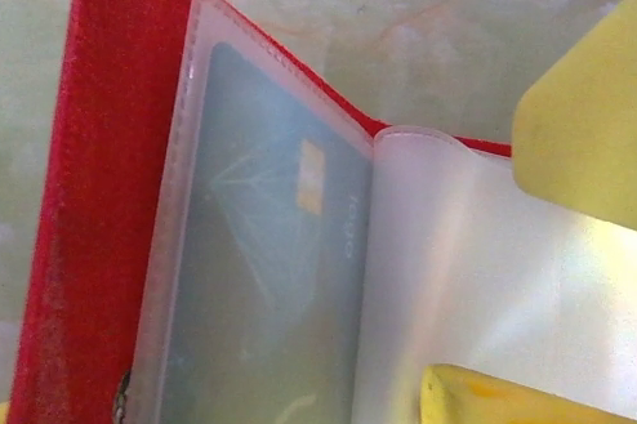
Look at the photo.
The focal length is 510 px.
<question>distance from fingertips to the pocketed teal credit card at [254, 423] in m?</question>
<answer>It measures 0.026 m.</answer>
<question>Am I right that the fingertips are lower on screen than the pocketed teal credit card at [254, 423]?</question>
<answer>No.</answer>
